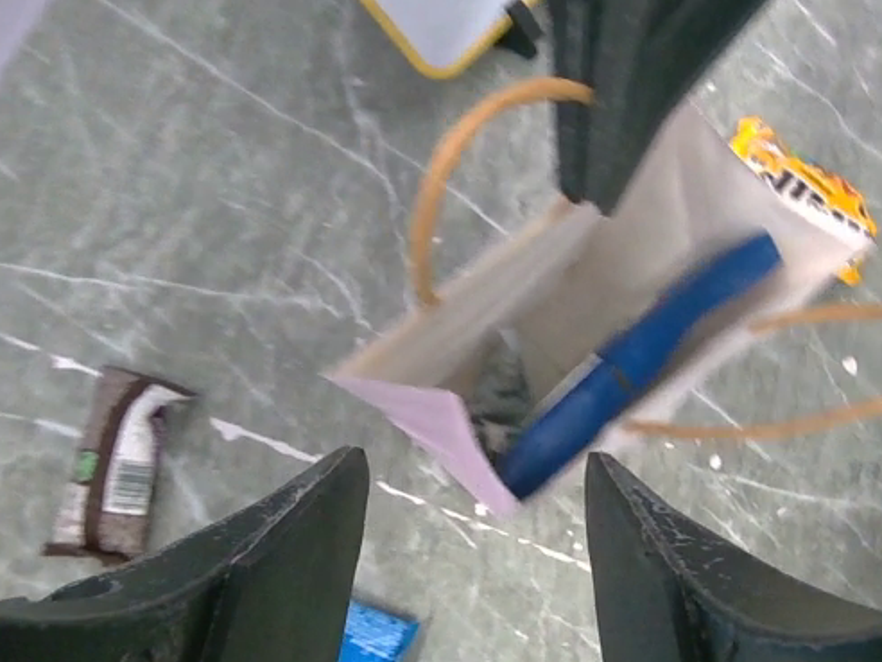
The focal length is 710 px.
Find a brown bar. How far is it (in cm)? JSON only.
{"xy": [119, 461], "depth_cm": 40.2}
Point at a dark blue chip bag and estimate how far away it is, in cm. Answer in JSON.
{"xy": [640, 363], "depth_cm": 25.0}
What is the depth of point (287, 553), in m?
0.10
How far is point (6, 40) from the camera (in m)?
0.51
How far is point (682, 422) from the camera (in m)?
0.43
